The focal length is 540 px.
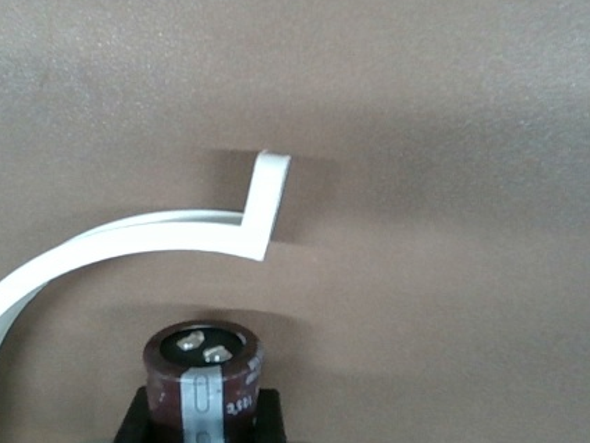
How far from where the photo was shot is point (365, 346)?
16.3cm

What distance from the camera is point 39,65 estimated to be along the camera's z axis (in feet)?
0.47

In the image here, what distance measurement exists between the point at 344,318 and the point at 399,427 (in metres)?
0.04

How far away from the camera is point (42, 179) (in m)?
0.15

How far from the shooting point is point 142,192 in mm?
153

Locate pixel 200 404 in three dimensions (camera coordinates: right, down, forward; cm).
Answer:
(-2.2, 4.3, 12.5)

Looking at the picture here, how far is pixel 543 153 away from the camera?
0.497 ft

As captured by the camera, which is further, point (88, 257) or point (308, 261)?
point (308, 261)

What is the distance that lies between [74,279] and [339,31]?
10.5cm

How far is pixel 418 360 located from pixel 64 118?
125mm

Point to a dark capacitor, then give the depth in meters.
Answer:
[201,431], 0.127 meters

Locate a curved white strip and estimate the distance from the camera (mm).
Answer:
(67, 257), 130 mm

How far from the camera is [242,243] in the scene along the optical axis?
129 mm

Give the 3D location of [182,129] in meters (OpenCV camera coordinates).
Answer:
(-0.032, -0.026, 0.149)

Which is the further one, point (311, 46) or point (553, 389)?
point (553, 389)

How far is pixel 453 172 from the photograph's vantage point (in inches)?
5.99

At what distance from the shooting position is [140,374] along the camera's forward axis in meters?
0.17

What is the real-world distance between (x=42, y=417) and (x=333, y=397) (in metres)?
0.10
